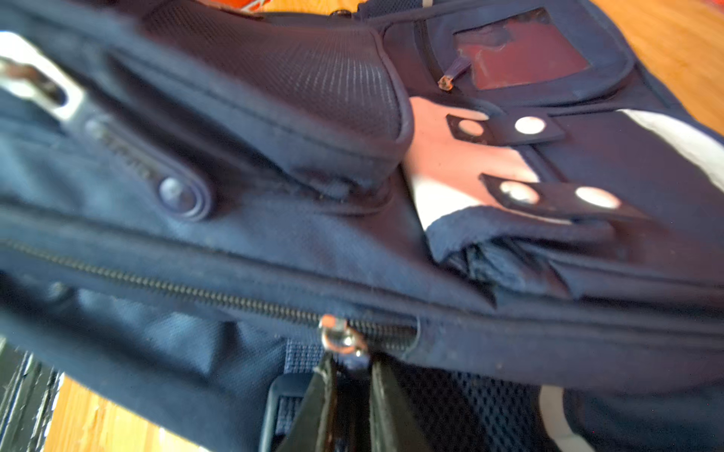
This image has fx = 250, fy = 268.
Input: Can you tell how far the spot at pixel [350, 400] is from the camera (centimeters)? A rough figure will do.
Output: 8 cm
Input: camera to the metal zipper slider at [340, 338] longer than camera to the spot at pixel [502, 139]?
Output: no
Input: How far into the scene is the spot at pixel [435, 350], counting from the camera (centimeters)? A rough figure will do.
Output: 8 cm
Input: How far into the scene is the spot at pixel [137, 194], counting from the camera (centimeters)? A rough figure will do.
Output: 6 cm
